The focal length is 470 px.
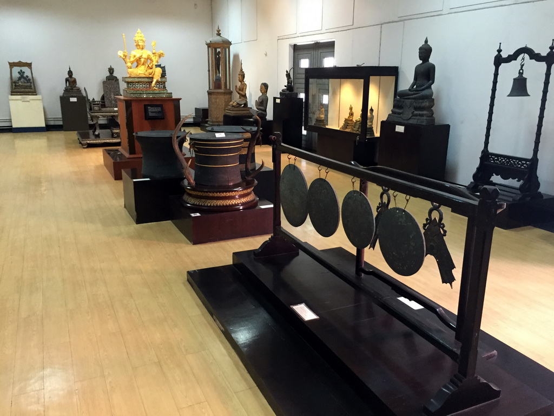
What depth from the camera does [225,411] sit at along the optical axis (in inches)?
81.2

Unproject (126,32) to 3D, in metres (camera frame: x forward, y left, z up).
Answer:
(13.18, 4.25, 4.95)

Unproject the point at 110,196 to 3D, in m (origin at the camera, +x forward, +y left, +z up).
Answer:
(5.71, 2.04, 0.14)

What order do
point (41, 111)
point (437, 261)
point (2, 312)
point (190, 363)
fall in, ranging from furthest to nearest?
point (41, 111) → point (2, 312) → point (190, 363) → point (437, 261)

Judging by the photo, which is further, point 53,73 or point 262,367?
point 53,73

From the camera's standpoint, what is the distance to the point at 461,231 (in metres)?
4.57

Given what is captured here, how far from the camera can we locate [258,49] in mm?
11227

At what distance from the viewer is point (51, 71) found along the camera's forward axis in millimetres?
12617

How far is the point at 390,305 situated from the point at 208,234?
2.33 m

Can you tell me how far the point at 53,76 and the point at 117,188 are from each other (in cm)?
836

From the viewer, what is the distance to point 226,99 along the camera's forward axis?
38.8 ft

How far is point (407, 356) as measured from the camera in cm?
212

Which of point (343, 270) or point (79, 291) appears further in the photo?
point (79, 291)

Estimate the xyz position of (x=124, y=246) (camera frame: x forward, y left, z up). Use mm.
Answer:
(4051, 1325, -337)

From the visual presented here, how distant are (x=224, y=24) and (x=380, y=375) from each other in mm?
12820

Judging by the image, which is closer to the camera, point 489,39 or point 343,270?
point 343,270

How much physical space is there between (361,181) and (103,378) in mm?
1625

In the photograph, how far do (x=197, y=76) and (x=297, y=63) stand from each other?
5.43 metres

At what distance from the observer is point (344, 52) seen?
7.96m

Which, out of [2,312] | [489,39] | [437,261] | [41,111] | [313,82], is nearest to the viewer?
[437,261]

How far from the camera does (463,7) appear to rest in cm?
566

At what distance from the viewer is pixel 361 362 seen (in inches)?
82.4

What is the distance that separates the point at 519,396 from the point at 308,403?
858 millimetres
